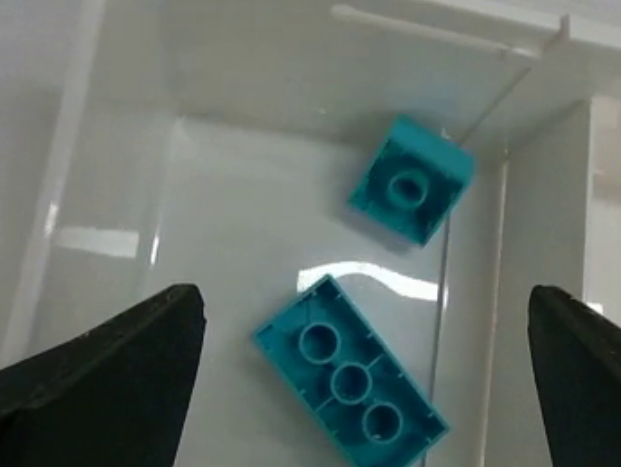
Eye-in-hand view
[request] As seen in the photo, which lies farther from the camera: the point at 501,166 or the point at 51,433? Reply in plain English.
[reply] The point at 501,166 sits farther back.
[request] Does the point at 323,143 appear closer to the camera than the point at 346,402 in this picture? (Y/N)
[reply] N.
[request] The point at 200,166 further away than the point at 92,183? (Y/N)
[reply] Y.
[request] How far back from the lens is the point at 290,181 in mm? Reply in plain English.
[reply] Depth: 252 millimeters.
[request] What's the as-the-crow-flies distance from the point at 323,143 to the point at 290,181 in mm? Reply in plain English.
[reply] That's roughly 18 millimeters.
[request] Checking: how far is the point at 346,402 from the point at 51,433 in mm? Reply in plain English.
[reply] Around 135 millimeters, point to point.
